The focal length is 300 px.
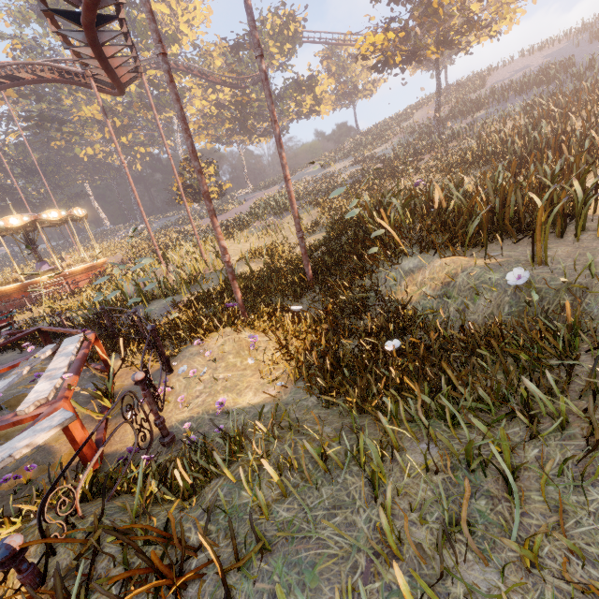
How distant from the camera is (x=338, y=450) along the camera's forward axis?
252 cm

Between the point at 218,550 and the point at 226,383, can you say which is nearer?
the point at 218,550

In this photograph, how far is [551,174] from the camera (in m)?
8.59

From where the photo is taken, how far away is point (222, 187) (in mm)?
30844

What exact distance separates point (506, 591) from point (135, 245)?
3402 cm

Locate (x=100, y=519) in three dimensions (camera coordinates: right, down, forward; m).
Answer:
(-1.56, 1.73, 2.36)

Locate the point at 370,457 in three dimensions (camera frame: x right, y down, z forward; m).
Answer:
(0.53, 1.19, 2.26)

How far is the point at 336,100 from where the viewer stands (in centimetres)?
5372

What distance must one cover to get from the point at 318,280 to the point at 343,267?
2.53 feet

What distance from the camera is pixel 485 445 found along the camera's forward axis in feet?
6.88

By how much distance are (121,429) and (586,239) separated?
27.6ft

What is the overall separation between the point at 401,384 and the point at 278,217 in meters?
21.1

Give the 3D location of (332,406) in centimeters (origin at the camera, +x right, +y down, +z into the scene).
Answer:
(45, 144, 403)

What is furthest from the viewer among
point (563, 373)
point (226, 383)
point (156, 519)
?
point (226, 383)

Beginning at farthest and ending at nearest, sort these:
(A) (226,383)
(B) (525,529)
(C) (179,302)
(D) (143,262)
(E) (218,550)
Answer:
(C) (179,302), (D) (143,262), (A) (226,383), (E) (218,550), (B) (525,529)

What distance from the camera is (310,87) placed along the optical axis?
118 feet

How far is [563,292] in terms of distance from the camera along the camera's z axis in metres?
3.83

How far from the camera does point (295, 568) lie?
166 cm

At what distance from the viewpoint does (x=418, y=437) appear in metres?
2.40

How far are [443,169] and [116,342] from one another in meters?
17.8

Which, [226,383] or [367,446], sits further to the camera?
[226,383]

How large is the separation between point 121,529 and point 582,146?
16799mm

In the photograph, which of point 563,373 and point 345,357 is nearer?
point 563,373
